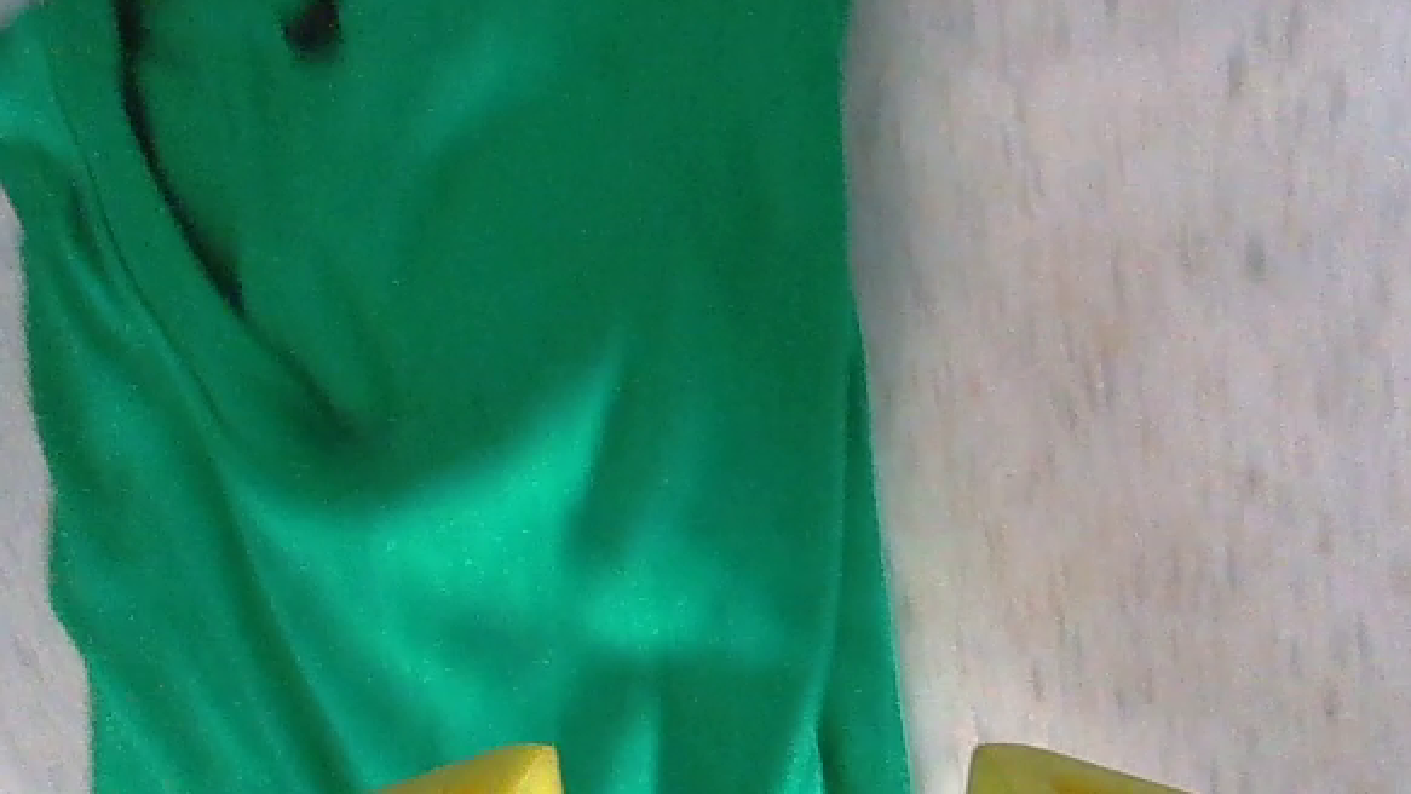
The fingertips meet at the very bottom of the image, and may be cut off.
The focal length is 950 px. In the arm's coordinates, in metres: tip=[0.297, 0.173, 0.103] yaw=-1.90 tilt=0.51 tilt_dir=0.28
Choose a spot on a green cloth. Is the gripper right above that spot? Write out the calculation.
Green cloth: at (569, 153)
Going straight down, the gripper lands at: (908, 600)
Gap right in the image ≈ -0.066 m
Gap up in the image ≈ 0.087 m
Image right, in the arm's axes = (cos(yaw), sin(yaw)) = (cos(-1.90), sin(-1.90)) = (-0.323, -0.946)
Image up, in the arm's axes = (-sin(yaw), cos(yaw)) = (0.946, -0.323)
Move = gap right * image right + gap up * image up = -0.066 * (-0.323, -0.946) + 0.087 * (0.946, -0.323) = (0.104, 0.034) m
New position = tip + move = (0.297, 0.173) + (0.104, 0.034) = (0.401, 0.207) m
Length of the move = sqrt(0.104^2 + 0.034^2) = 0.109 m
Lined up (within 0.02 m)? 0.109 >= 0.02, so no
